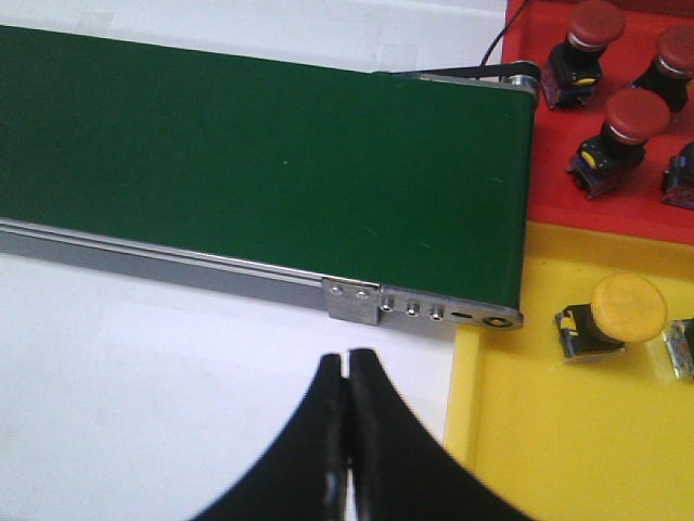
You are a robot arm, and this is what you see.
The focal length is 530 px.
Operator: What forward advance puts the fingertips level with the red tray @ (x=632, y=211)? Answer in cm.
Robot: 27.4 cm
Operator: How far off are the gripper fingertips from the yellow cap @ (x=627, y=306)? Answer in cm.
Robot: 22.0 cm
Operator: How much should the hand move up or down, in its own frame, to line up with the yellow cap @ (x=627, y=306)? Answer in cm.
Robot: down by 5.7 cm
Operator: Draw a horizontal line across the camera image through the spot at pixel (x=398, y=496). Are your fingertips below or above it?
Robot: above
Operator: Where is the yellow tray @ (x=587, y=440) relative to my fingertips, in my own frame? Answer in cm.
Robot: right by 14.3 cm / down by 15.2 cm / forward by 16.8 cm
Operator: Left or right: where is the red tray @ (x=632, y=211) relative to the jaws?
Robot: right
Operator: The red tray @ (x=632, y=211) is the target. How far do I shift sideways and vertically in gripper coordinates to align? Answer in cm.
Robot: right by 20.2 cm / down by 4.0 cm
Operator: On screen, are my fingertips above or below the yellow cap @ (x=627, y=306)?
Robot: below
